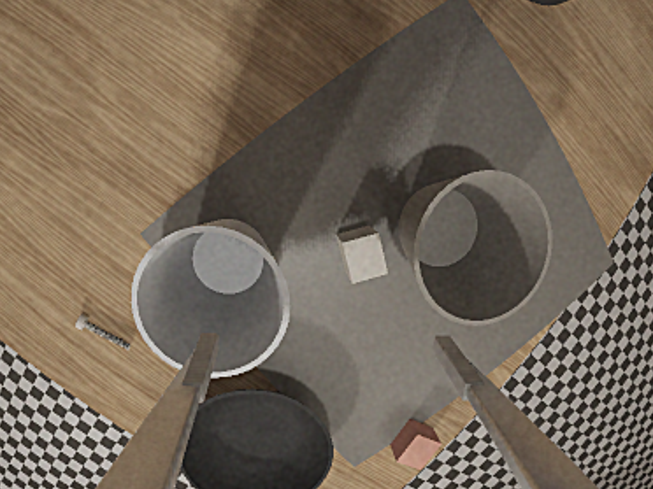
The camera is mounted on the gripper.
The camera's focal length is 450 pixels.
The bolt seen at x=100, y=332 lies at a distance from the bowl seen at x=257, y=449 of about 0.155 m.
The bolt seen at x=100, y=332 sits 0.293 m from the camera.
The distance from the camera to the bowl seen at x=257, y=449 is 0.331 m.
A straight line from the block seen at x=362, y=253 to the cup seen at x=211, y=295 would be 0.104 m long.
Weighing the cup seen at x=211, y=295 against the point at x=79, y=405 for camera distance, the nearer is the cup seen at x=211, y=295.
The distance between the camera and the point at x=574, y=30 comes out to 0.294 m.
